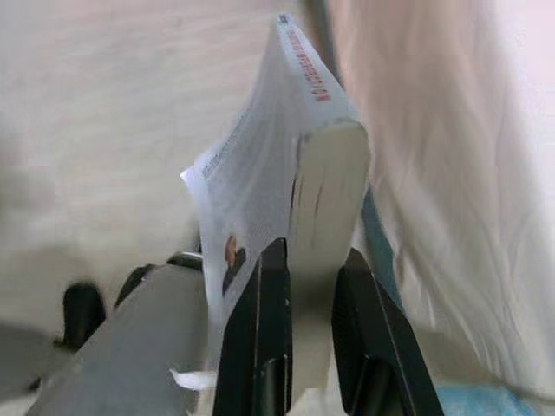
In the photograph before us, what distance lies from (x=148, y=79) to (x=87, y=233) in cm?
31.4

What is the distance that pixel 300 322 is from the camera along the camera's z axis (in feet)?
0.295

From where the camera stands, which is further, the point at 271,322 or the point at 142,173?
the point at 142,173

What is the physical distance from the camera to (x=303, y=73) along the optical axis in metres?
0.101

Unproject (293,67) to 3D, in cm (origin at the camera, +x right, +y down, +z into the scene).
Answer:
(0.5, -4.1, 10.7)

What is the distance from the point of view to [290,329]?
69 mm

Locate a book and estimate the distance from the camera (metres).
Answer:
(317, 164), 0.070 metres

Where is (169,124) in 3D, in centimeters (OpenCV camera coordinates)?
(-20.4, -14.9, 67.3)

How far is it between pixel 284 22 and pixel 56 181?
0.642 meters

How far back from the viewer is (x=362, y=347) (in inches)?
2.62

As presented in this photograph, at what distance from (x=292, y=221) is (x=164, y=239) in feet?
2.067

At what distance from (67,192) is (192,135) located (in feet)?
0.841

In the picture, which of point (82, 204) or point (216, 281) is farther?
point (82, 204)

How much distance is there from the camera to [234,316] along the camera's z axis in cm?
7.2

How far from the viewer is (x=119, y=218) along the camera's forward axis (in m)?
0.662

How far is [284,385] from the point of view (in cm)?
6.6

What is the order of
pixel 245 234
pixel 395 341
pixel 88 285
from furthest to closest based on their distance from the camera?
1. pixel 88 285
2. pixel 245 234
3. pixel 395 341

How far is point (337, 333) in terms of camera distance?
8.3 cm

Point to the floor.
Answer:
[103, 131]
